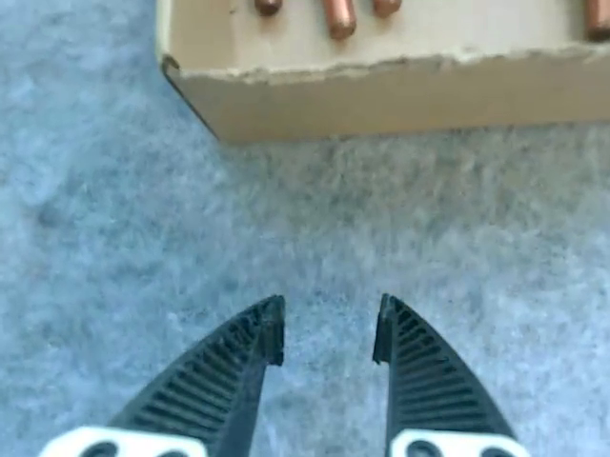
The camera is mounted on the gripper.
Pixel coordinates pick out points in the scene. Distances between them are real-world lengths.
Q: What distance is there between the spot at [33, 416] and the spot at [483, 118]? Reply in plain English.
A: A string stretched from the spot at [33, 416] to the spot at [483, 118] would measure 17.4 centimeters.
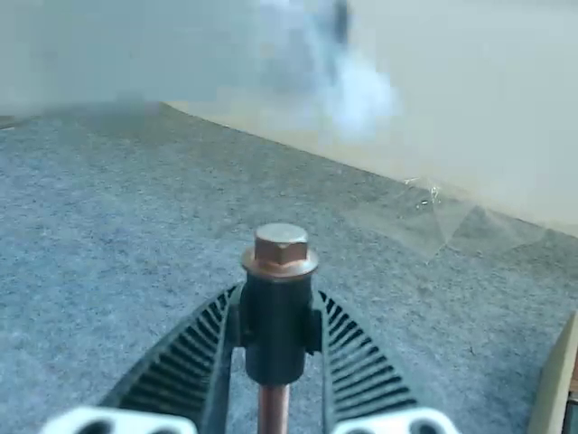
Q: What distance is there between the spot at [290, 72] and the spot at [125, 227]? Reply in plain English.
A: A string stretched from the spot at [290, 72] to the spot at [125, 227] would measure 29.5 centimeters.
